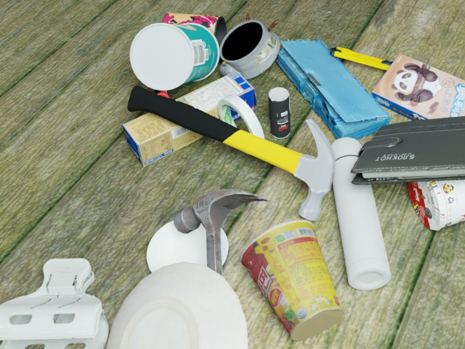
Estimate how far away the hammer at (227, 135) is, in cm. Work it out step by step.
Edges: (134, 86), (322, 203)
Physical span across the line of sight ~ 31.1 cm
Span in the image = sqrt((322 - 134)**2 + (203 - 86)**2) = 221 px
Focal length ~ 610 px
Depth = focal length * physical span / span in the image = 610 * 31.1 / 221 = 85.8 cm
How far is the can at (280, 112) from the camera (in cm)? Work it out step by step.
Edges: (278, 87), (280, 138)
Physical span across the line of sight ~ 7.9 cm
Span in the image = sqrt((280 - 278)**2 + (138 - 87)**2) = 51 px
Depth = focal length * physical span / span in the image = 610 * 7.9 / 51 = 94.5 cm
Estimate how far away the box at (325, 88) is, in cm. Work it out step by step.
Edges: (284, 40), (370, 134)
Physical span across the line of sight ~ 20.8 cm
Span in the image = sqrt((370 - 284)**2 + (134 - 40)**2) = 127 px
Depth = focal length * physical span / span in the image = 610 * 20.8 / 127 = 99.9 cm
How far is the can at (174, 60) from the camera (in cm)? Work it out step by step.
Edges: (129, 55), (219, 55)
Physical span across the line of sight ~ 14.4 cm
Span in the image = 219 - 129 = 90 px
Depth = focal length * physical span / span in the image = 610 * 14.4 / 90 = 97.6 cm
